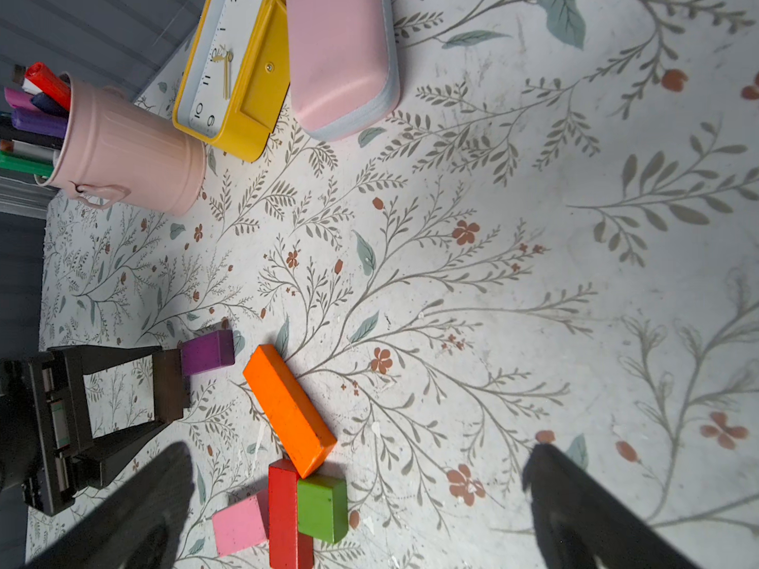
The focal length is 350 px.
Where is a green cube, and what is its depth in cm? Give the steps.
Location: (323, 498)
Edge pixels: (298, 509), (347, 508)
Size in the image = √((347 - 298)² + (509 - 508)²) = 49 px
Real size ≈ 3.2 cm
Distance from the camera = focal length × real size / size in the image = 350 × 3.2 / 49 = 22.9 cm
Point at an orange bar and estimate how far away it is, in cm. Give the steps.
Location: (299, 426)
Edge pixels: (251, 357), (322, 463)
Size in the image = √((322 - 251)² + (463 - 357)²) = 128 px
Real size ≈ 9.0 cm
Distance from the camera = focal length × real size / size in the image = 350 × 9.0 / 128 = 24.6 cm
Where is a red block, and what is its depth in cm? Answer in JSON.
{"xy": [292, 548], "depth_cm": 22.6}
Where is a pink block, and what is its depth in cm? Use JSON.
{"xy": [241, 524], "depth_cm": 25.5}
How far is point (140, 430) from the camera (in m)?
0.290
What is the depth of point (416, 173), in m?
0.223
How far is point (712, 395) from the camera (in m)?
0.135
